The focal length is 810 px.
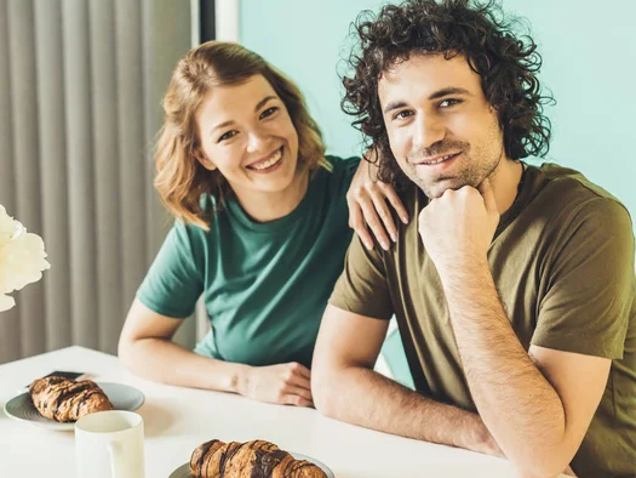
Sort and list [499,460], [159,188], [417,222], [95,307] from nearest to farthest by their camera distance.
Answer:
[499,460] < [417,222] < [159,188] < [95,307]

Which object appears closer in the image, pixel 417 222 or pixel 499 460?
pixel 499 460

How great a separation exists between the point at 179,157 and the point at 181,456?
34.9 inches

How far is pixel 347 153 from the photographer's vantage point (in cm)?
284

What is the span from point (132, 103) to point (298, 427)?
5.50 feet

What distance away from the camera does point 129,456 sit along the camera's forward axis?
41.1 inches

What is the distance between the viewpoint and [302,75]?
290 cm

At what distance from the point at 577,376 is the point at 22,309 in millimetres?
1842

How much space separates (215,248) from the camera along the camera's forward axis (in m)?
1.90

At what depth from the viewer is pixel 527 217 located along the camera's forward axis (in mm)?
1404

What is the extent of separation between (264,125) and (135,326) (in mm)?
552

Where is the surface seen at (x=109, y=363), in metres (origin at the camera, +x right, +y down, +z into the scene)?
(-0.45, 0.27, 1.76)

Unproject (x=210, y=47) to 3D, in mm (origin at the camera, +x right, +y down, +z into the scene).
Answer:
(-251, -445, 1887)

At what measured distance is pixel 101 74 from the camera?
2.65 metres

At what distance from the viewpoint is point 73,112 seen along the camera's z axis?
8.51ft

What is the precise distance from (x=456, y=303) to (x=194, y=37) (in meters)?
1.97

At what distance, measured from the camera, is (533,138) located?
5.13 feet

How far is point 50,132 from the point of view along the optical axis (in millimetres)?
2535

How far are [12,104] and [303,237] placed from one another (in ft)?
3.67

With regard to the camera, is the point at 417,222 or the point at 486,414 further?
the point at 417,222

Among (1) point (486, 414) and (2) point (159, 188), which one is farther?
(2) point (159, 188)

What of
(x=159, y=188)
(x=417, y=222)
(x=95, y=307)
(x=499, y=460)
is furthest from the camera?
(x=95, y=307)

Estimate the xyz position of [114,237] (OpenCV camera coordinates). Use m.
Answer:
(-0.69, -0.01, 2.75)
